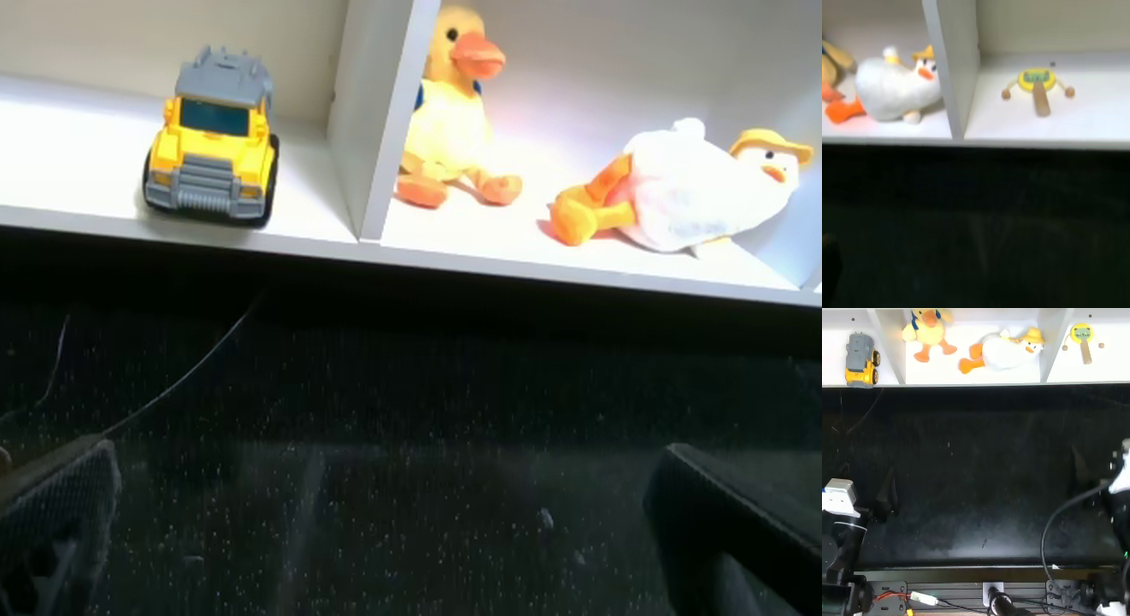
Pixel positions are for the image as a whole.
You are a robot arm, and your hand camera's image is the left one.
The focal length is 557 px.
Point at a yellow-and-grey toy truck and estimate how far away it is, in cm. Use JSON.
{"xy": [213, 141], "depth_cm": 26.0}
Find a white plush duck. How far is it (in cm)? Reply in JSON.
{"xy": [683, 185], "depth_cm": 34.0}
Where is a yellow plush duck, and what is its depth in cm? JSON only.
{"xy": [451, 105], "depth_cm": 35.6}
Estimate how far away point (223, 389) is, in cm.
31.5
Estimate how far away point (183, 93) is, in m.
0.249
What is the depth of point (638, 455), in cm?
34.2
